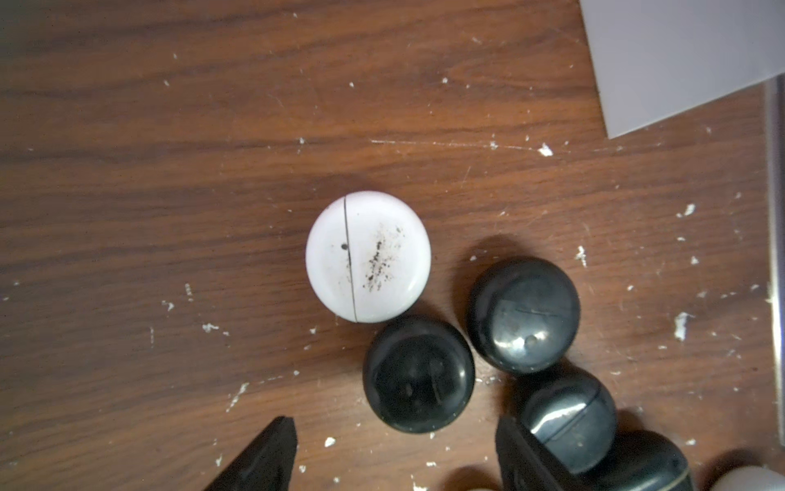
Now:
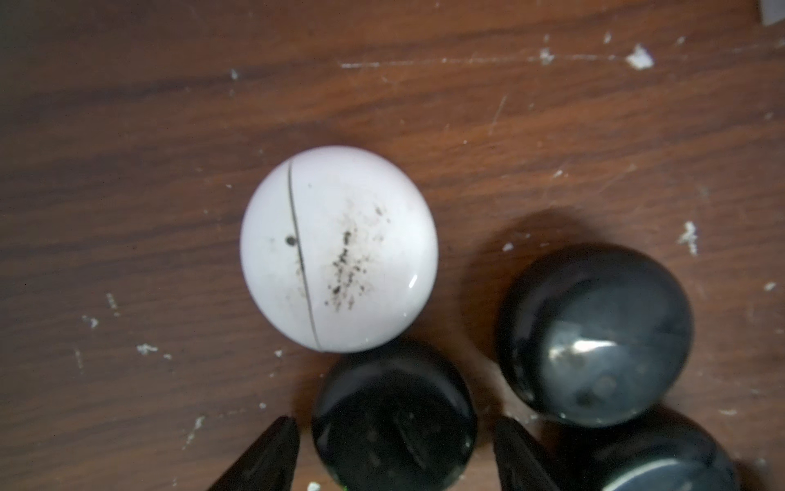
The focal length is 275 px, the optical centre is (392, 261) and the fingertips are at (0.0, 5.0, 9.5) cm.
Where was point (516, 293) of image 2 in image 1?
[477, 288]
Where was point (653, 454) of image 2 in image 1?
[564, 393]
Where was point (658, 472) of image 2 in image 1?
[567, 404]
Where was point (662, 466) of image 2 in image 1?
[570, 400]
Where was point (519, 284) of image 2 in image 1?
[479, 283]
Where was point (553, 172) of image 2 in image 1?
[499, 212]
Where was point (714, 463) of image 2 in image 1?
[599, 396]
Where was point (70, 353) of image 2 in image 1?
[145, 331]
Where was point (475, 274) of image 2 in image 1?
[452, 276]
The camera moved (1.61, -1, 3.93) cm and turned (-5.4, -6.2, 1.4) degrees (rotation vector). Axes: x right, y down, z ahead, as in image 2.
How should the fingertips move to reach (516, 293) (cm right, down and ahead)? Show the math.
Match in image 1: (477, 288)
Lens distortion: small
With the camera's turn undone = (477, 288) rotated by (5.4, 6.2, -1.4) degrees = (511, 260)
Disparity in y = 260 - 293 = -33 px
Pixels from centre = 260 - 261 = -1 px
Depth = (focal length * move down - pixels from centre * move ahead) / disparity = (275 * (-1) - (-1) * 3.93) / (-33) = (-275 - (-3.93)) / (-33) = -271.07 / (-33) = 8.2 cm
Right of the camera = (x - centre x) * depth / focal length = (516 - 392) * 8.2 / 275 = 3.7 cm
Down from the camera = (y - centre y) * depth / focal length = (293 - 261) * 8.2 / 275 = 1.0 cm
From the fingertips = (right, down, depth) - fingertips = (3.7, 1.0, 8.2) - (0.0, 5.0, 9.5) = (3.7, -4.0, -1.3) cm
Would closing now pinch that exact spot? no
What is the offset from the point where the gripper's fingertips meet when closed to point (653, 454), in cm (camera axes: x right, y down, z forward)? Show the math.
Match in image 1: (564, 393)
Lens distortion: small
With the camera's turn undone = (564, 393) rotated by (5.4, 6.2, -1.4) degrees = (603, 366)
Disparity in y = 366 - 454 = -88 px
Pixels from centre = 366 - 261 = 105 px
Depth = (focal length * move down - pixels from centre * move ahead) / disparity = (275 * (-1) - 105 * 3.93) / (-88) = (-275 - 412.65) / (-88) = -687.65 / (-88) = 7.8 cm
Right of the camera: about 7.5 cm
Down from the camera: about 5.1 cm
From the fingertips = (right, down, depth) - fingertips = (7.5, 5.1, 7.8) - (0.0, 5.0, 9.5) = (7.5, 0.1, -1.7) cm
Would closing now pinch that exact spot? no
